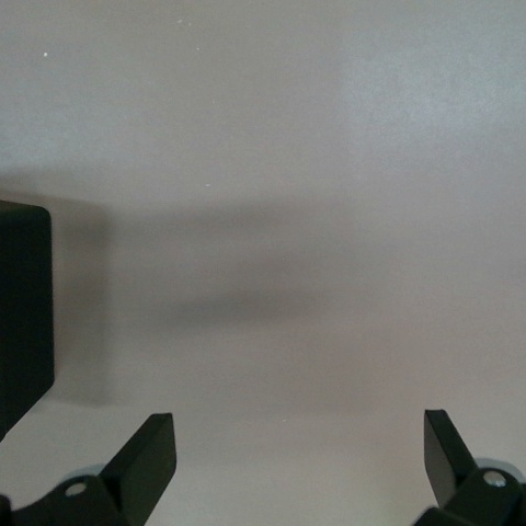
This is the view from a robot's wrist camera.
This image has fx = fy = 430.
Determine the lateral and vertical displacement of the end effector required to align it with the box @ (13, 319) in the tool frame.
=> left: 29.7 cm, down: 2.3 cm
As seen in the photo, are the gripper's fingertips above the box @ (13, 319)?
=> no
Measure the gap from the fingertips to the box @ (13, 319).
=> 39.1 cm
